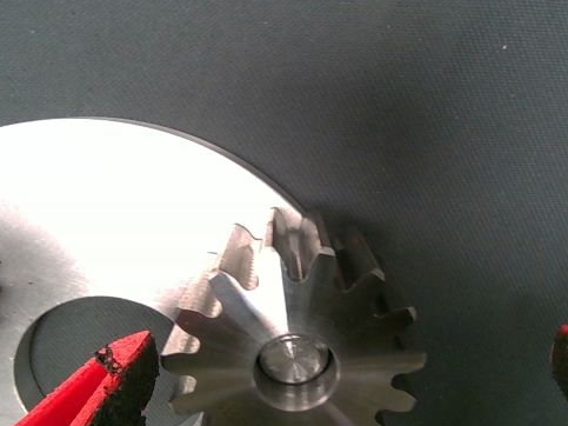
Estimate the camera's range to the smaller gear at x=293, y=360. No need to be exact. Estimated at 4 in.
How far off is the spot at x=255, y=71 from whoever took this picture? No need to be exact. Looks like 4 in.
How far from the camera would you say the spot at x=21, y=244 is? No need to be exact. 4 in or so.
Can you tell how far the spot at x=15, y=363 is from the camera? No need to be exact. It's roughly 5 in from the lens.
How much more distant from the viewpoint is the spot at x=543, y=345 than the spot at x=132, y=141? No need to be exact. Around 1 in deeper.
